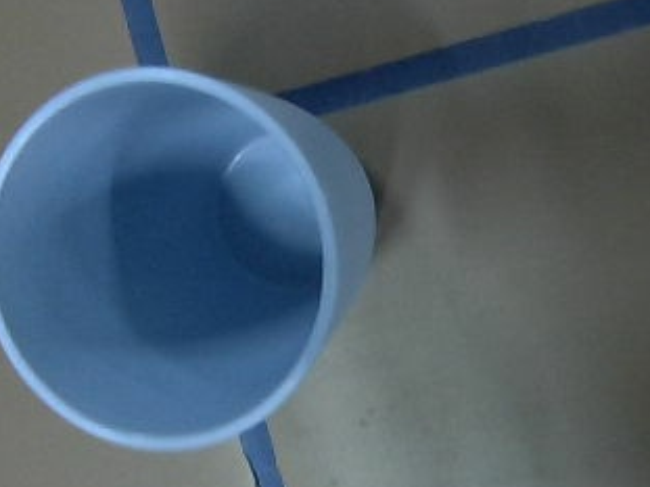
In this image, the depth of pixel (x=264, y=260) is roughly 30 cm.
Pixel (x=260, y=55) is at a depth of 30 cm.
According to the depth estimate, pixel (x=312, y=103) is 30 cm from the camera.
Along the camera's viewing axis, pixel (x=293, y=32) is 29 cm out.
